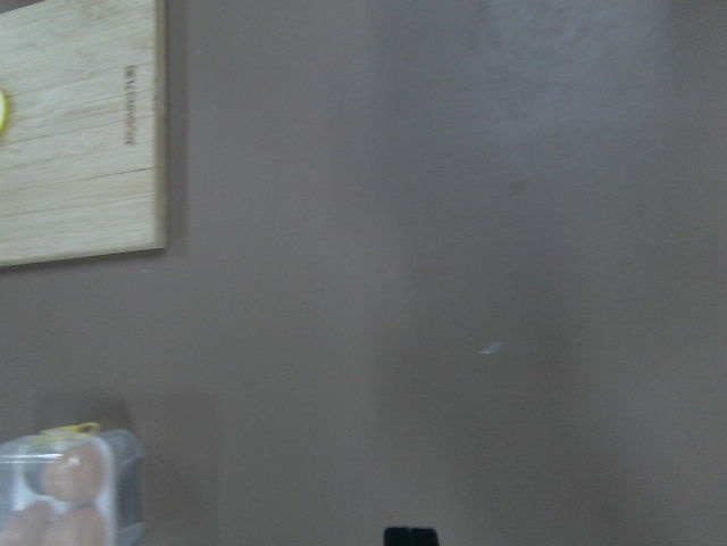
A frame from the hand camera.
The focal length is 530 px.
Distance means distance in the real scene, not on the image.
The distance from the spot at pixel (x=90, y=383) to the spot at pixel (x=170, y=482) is 11.2 cm.
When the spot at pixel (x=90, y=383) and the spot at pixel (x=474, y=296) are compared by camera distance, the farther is the spot at pixel (x=90, y=383).
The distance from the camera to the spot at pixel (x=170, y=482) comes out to 42.1 cm.
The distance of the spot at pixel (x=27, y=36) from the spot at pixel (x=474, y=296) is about 46.6 cm.
